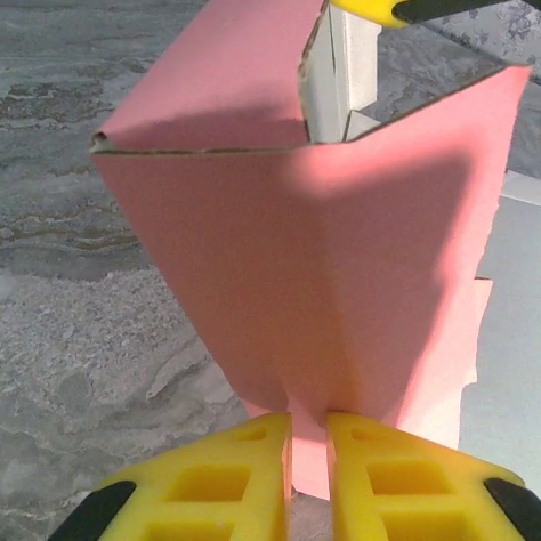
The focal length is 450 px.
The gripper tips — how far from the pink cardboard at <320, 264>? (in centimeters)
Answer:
Approx. 4.9 centimeters.
